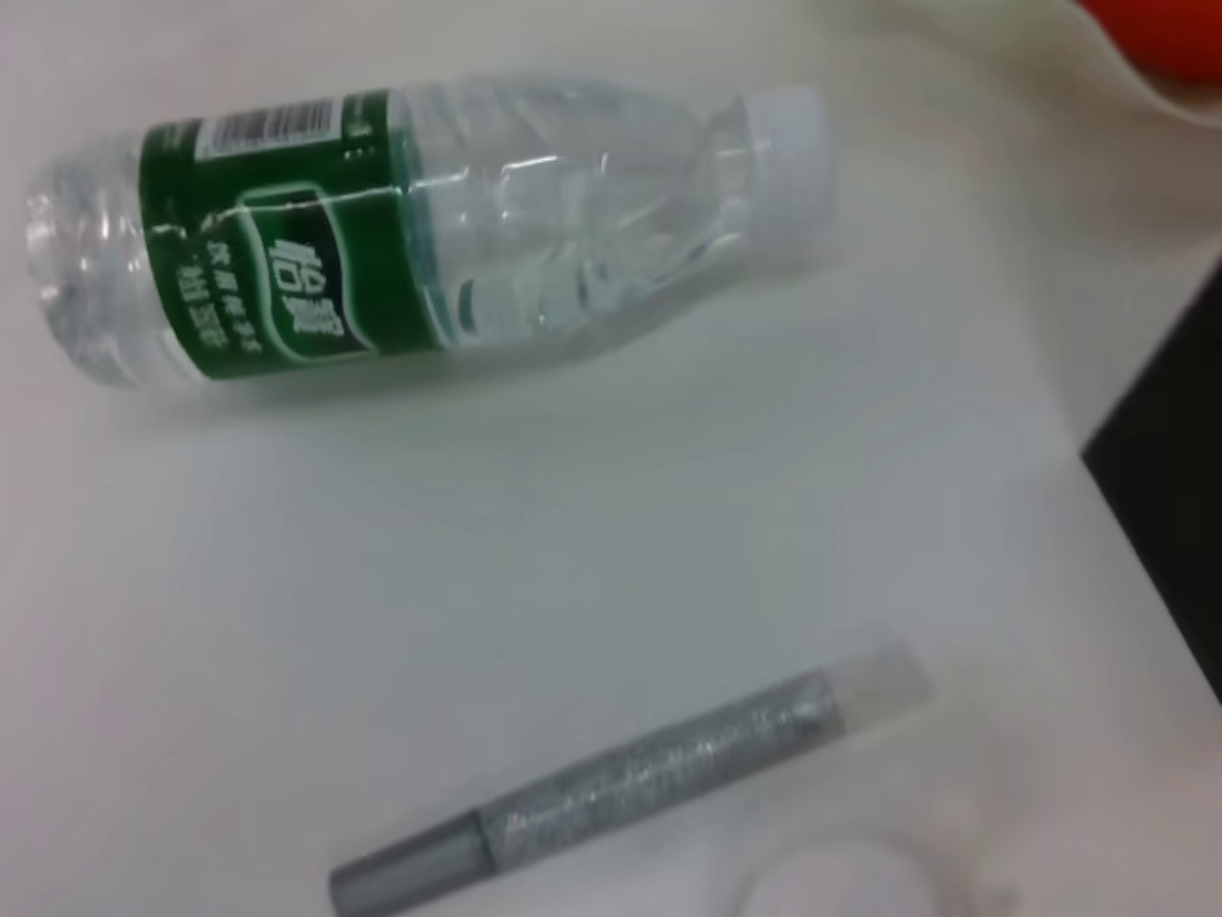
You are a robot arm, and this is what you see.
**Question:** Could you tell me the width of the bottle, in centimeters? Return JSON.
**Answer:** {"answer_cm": 5.6}

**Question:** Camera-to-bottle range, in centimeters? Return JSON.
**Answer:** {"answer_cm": 24.0}

